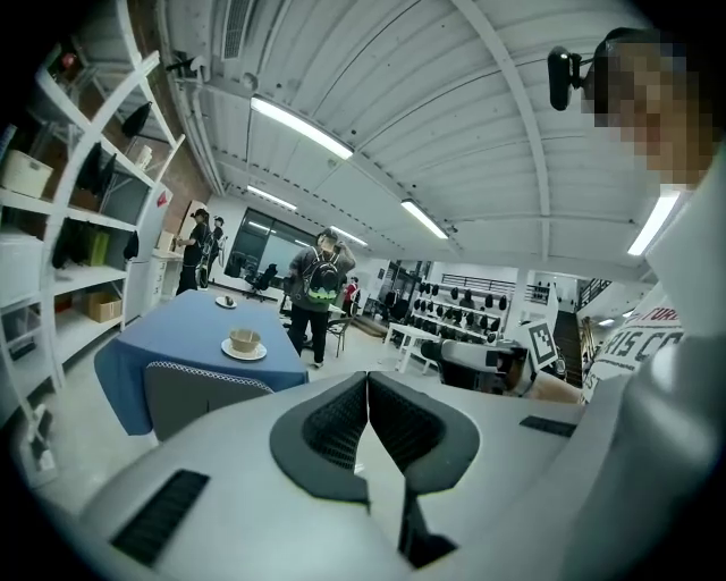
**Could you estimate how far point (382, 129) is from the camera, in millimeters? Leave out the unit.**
1470

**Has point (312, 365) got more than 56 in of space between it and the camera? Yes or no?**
yes

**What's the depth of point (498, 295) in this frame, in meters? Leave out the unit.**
2.690

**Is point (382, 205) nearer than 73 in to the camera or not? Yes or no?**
no

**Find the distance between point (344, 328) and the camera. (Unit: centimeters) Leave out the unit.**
279.4

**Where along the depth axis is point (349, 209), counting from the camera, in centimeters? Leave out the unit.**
385.1

